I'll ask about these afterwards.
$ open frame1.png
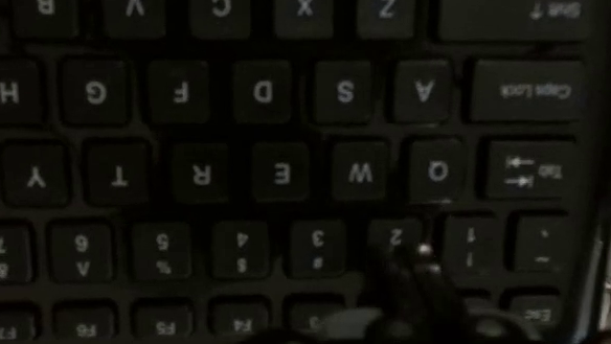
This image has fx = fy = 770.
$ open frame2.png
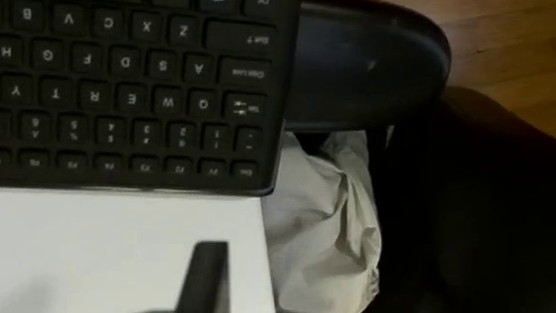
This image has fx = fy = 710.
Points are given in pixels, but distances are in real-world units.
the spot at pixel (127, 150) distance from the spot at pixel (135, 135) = 1 cm
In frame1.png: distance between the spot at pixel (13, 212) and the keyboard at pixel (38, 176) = 1 cm
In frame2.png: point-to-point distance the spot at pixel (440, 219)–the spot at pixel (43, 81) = 40 cm
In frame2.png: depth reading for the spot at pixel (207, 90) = 39 cm
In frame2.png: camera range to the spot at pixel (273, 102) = 40 cm
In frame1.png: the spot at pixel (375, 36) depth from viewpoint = 18 cm
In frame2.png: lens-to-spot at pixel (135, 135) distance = 38 cm
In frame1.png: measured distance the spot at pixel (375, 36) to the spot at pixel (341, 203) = 4 cm
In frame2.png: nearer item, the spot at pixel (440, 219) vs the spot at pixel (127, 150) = The spot at pixel (127, 150)
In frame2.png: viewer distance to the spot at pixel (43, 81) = 36 cm
